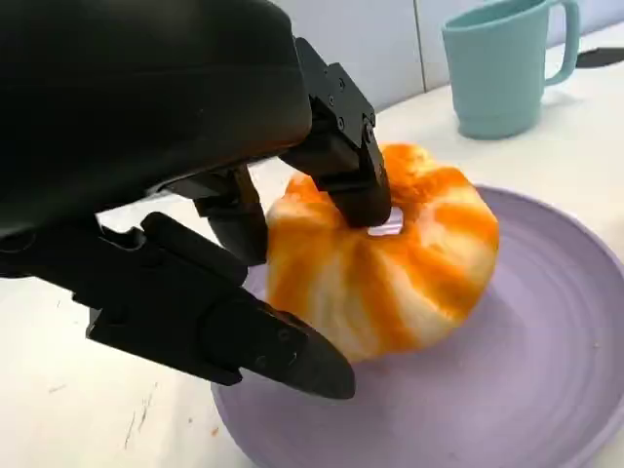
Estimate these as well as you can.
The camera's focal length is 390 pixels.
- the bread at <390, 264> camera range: 15.4 centimeters
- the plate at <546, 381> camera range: 16.2 centimeters
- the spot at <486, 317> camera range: 19.7 centimeters
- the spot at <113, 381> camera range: 24.8 centimeters
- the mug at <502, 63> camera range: 30.3 centimeters
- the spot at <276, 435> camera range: 17.0 centimeters
